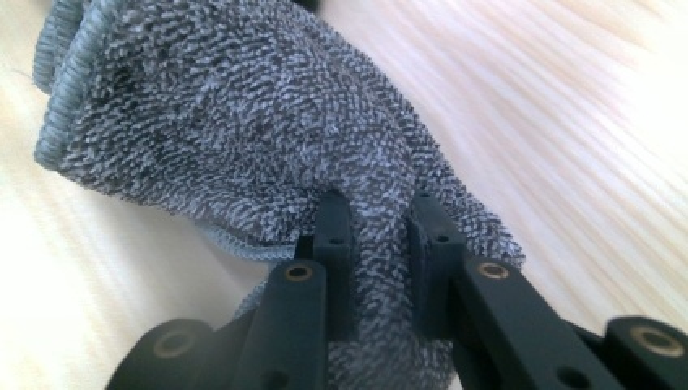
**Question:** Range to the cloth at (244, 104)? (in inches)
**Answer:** about 3.5 in

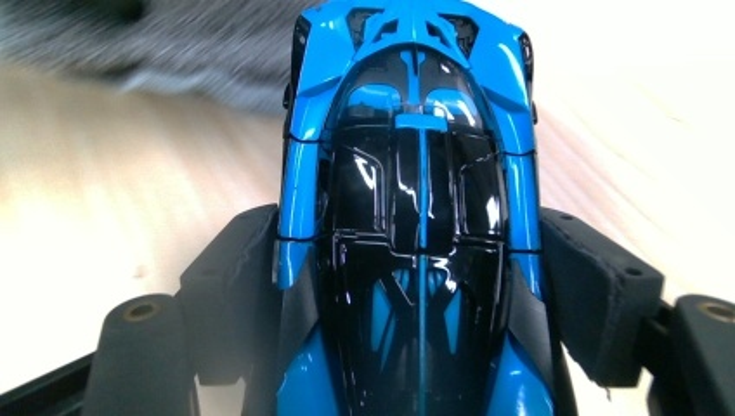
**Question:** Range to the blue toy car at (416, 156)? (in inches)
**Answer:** about 3.0 in

